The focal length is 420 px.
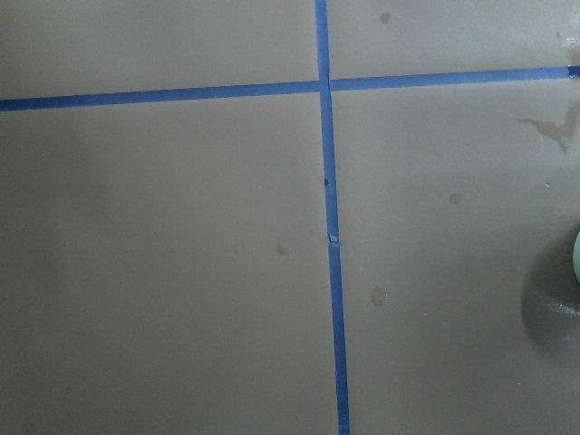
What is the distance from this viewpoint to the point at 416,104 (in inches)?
14.22

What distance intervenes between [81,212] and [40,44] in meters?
0.147

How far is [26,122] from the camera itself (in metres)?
0.360

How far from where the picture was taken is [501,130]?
0.362 m

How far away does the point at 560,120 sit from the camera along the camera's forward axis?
0.362 metres

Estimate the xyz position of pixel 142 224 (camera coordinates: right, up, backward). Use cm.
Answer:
(-12.7, -0.4, -36.3)

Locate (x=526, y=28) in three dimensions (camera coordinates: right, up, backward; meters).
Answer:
(0.203, 0.164, -0.360)

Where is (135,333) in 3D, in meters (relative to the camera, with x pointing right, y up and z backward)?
(-0.134, -0.098, -0.365)

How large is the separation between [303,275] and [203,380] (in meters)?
0.126

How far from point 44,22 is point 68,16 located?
21 mm

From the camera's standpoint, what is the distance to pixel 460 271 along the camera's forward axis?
0.365 metres

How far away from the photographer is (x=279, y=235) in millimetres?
364

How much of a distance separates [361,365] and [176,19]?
0.337 meters

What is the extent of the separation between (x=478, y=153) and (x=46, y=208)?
37.4 centimetres

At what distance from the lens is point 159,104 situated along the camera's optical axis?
0.360 m

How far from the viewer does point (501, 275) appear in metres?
0.366

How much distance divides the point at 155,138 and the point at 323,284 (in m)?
0.191

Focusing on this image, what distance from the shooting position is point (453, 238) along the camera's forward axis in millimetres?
365
